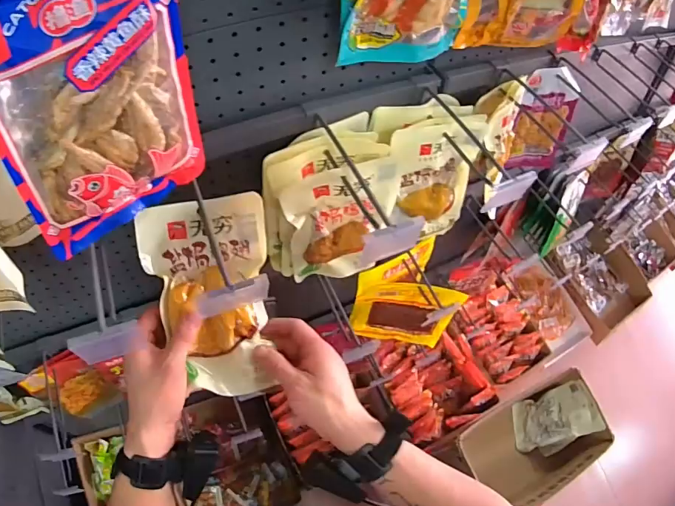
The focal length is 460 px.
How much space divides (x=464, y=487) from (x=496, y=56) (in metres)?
0.55

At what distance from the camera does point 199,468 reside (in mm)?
393

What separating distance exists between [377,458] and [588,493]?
1.64 meters

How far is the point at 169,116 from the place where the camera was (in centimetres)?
32.1

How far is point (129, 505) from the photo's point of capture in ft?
1.15

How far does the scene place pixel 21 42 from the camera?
0.20 m

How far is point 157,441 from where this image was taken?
1.190ft

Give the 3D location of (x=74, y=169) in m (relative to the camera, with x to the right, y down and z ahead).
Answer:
(-0.186, -0.058, 0.281)

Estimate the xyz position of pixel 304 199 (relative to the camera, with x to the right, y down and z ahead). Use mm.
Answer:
(-36, -58, 493)

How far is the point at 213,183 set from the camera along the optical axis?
531 mm

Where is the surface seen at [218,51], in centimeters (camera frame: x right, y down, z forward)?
(-11.3, -19.6, 40.2)

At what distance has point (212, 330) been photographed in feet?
1.36

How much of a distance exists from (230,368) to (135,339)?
0.309 feet

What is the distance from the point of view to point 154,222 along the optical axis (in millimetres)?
415

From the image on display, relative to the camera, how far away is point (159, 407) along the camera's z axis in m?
0.36
